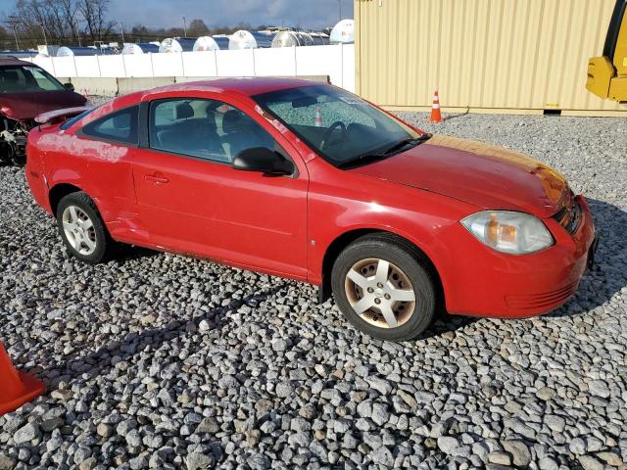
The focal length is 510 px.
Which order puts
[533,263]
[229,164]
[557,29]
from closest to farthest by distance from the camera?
[533,263]
[229,164]
[557,29]

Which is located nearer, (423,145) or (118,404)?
(118,404)

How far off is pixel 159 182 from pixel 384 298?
1.90 metres

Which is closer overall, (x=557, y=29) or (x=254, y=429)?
(x=254, y=429)

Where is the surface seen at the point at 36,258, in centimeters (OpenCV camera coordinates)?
(-264, 23, 488)

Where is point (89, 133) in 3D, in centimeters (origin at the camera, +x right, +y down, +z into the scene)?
(-188, -85, 430)

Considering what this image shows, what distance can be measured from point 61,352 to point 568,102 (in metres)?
12.0

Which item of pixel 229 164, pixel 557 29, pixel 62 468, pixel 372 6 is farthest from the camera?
pixel 372 6

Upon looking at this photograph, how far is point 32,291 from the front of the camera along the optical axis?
13.9 feet

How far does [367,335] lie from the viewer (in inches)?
132

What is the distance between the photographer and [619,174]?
22.9ft

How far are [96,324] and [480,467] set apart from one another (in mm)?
2698

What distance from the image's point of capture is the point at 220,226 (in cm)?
369

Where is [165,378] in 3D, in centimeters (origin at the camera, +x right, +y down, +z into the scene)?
(-88, 85, 302)

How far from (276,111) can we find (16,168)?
7136mm

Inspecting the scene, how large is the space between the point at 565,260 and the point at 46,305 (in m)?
3.68

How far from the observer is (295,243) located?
341 cm

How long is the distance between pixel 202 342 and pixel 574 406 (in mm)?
2233

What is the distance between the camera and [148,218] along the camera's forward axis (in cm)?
404

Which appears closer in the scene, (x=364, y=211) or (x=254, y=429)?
(x=254, y=429)

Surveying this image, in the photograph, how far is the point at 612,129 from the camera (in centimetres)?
1014

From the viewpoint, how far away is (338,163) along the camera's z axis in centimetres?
335

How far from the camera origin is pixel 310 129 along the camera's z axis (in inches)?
142
